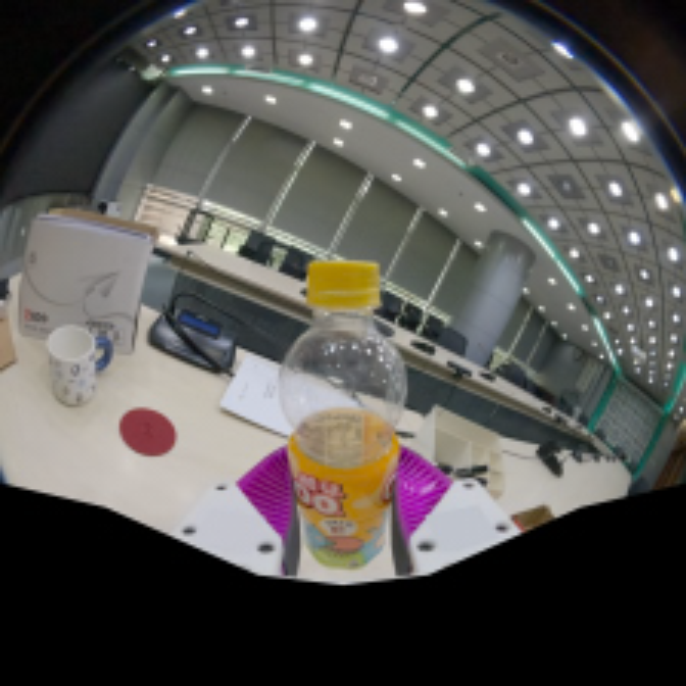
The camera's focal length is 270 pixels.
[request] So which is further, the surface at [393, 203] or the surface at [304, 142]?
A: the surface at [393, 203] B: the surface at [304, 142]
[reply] A
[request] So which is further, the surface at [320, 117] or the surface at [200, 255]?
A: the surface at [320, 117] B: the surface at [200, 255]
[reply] A
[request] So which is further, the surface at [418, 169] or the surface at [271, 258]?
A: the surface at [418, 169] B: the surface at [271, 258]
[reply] B
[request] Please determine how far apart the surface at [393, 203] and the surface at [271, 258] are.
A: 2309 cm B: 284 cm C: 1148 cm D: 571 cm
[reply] B
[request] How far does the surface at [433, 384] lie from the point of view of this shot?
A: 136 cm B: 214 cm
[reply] B
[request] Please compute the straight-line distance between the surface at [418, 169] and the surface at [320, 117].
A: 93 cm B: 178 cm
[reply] B
